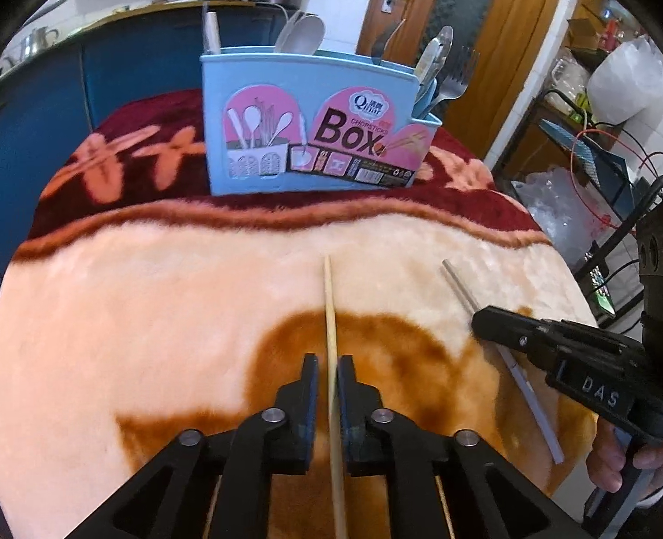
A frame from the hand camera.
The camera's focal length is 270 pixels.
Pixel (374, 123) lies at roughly 0.178 m from the camera.
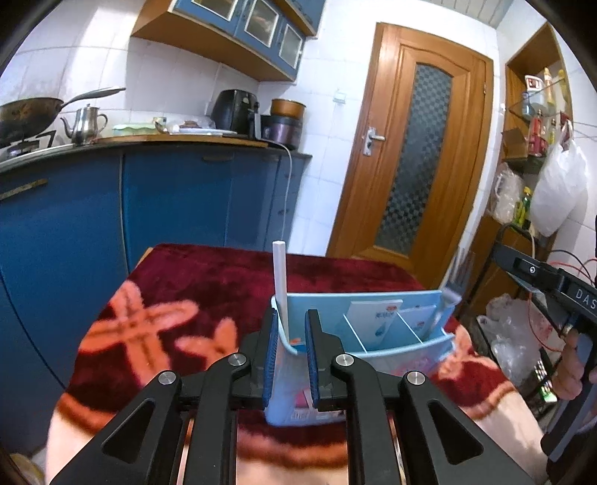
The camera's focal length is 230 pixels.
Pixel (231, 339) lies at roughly 0.242 m from the camera.
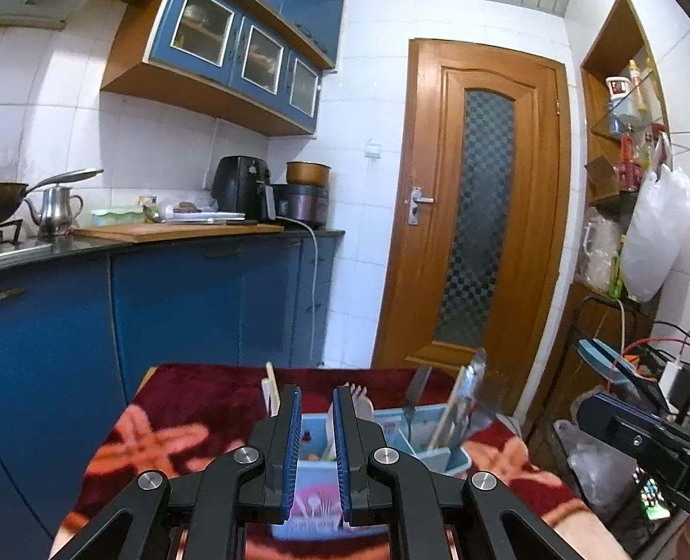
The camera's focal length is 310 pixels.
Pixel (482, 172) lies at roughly 1.337 m from the camera.
